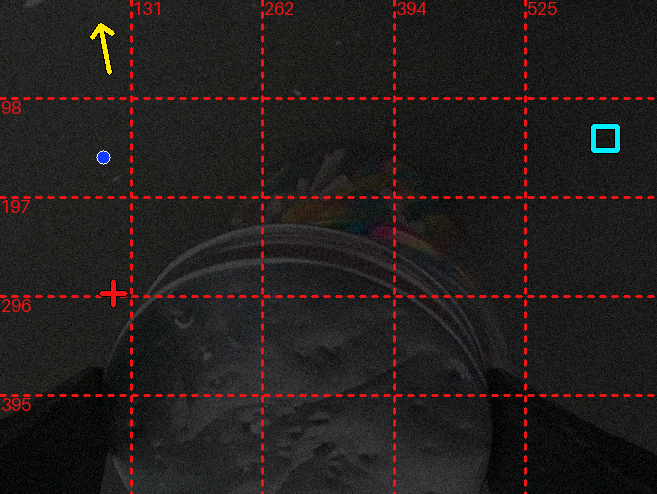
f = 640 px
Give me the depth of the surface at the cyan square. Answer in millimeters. 223 millimetres, roughly.
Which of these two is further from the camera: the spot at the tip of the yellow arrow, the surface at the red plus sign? The surface at the red plus sign is further away.
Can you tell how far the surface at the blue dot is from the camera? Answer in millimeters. Depth: 230 millimetres.
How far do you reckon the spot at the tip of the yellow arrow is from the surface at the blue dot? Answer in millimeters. Roughly 44 millimetres.
